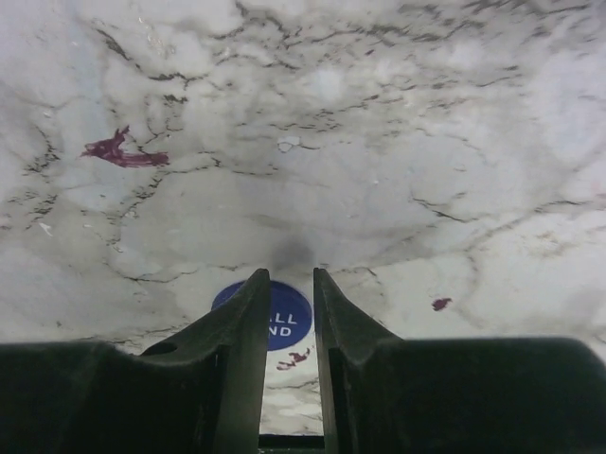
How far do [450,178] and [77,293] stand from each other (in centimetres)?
16.7

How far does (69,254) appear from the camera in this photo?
154 millimetres

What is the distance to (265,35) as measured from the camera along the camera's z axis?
10.4 centimetres

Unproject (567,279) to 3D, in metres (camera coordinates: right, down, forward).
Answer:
(0.118, 0.022, 0.165)

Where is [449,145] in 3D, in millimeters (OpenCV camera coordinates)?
(48, -29, 125)

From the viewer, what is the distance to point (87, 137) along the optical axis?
122 mm

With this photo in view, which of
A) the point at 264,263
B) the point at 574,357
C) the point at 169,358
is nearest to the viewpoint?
the point at 574,357

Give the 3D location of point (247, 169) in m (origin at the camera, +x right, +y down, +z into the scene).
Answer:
(-0.020, -0.021, 0.130)

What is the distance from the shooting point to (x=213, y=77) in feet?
0.364

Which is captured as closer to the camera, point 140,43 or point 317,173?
point 140,43

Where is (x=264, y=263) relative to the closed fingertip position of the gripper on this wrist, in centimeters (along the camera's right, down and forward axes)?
(-1.2, -0.5, 0.8)

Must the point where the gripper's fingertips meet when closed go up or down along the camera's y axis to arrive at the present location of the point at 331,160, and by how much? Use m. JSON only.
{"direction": "up", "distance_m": 0.043}

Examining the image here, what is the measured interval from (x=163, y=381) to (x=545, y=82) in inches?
5.12

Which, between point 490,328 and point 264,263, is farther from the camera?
point 490,328

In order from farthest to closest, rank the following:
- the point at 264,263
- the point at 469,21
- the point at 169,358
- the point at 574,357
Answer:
the point at 264,263, the point at 469,21, the point at 169,358, the point at 574,357

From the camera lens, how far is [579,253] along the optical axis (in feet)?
0.509

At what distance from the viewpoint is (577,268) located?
161 millimetres

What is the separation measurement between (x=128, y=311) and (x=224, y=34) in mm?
134

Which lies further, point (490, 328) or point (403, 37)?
point (490, 328)

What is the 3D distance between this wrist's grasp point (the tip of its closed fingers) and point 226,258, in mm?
29

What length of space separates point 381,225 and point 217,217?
0.208 feet

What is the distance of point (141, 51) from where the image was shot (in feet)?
0.349

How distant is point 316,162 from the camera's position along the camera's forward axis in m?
0.129

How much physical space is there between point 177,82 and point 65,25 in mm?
32

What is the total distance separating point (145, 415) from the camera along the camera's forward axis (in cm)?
4.7

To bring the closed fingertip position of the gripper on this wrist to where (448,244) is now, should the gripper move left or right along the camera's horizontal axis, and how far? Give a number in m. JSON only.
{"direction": "right", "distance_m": 0.064}

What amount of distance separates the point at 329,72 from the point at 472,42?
0.138ft
